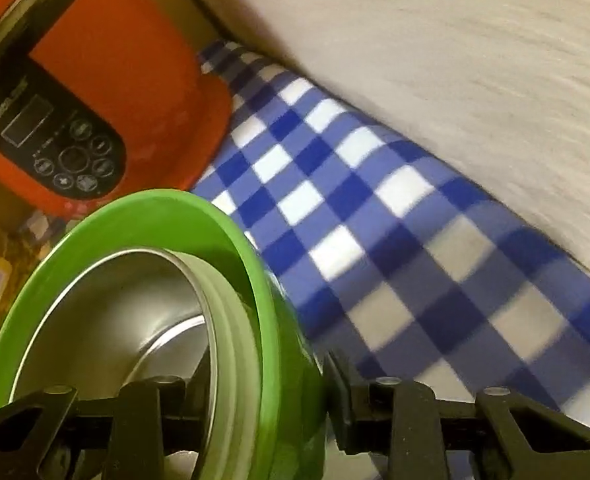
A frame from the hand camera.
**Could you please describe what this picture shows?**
A black gripper is at a nest of round containers, with a shiny metal one inside a bright green one, on a blue-and-white checked cloth near an orange appliance with a black control panel.

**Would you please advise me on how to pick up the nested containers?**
Grip the rim firmly and keep them upright.

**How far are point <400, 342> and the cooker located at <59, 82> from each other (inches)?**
10.8 inches

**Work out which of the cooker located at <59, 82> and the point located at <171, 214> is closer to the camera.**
the point located at <171, 214>

